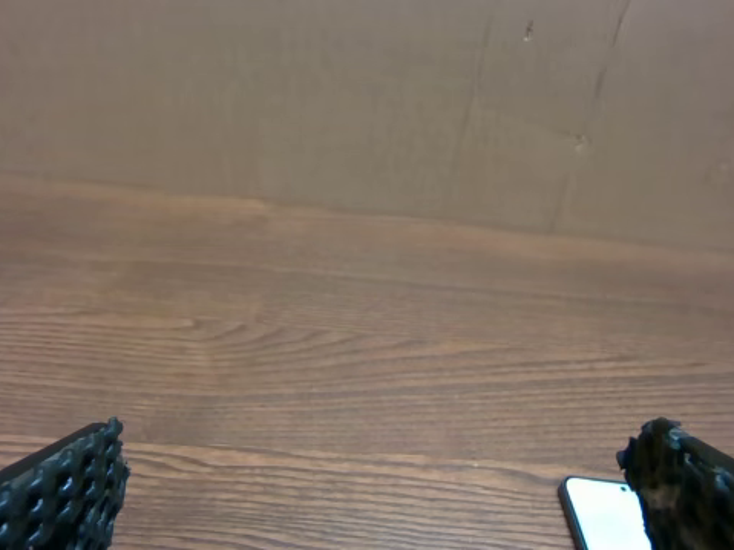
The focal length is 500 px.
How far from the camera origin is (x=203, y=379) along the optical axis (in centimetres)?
33.6

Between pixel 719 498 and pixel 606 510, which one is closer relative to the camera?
pixel 719 498

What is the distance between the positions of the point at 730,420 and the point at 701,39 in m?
0.42

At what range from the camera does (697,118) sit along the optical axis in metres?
0.59

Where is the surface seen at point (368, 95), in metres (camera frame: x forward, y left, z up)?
(0.560, -0.002, 0.202)

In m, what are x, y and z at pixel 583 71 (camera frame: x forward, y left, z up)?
(0.562, -0.244, 0.231)

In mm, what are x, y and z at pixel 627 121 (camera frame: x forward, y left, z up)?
(590, -310, 182)

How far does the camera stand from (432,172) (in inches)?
23.91

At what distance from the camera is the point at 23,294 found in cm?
38.6

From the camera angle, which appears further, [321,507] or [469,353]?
[469,353]

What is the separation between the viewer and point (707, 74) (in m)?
0.57

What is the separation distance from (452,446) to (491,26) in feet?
1.45

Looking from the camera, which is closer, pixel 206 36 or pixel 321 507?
pixel 321 507

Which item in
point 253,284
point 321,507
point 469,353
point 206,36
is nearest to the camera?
point 321,507

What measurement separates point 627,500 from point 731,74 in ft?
1.73

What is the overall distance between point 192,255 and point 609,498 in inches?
15.35

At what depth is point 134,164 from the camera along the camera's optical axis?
57.8 centimetres

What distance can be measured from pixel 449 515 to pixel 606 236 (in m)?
0.51

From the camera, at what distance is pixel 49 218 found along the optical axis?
1.634ft

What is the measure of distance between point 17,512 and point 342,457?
0.807 ft

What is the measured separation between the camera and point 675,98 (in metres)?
0.58

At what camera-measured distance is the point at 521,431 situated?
336 mm

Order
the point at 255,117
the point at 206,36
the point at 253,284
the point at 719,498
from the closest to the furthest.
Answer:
the point at 719,498, the point at 253,284, the point at 206,36, the point at 255,117
